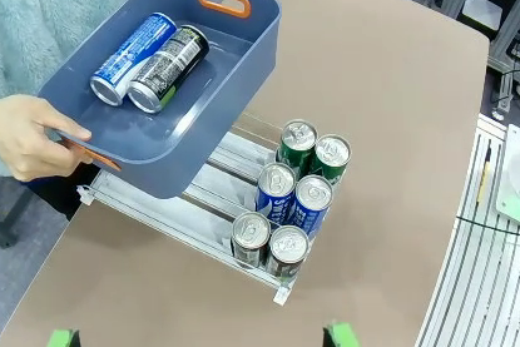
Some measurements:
### Which half, bottom or top, does the dark blue rectangular plastic bin at (169, 160) occupy after the frame is given a three-quarter turn anticlockwise?
top

### Which way, right or left, should the robot turn its wrist to bring the blue can at (110, 82) to the middle of the picture?
left

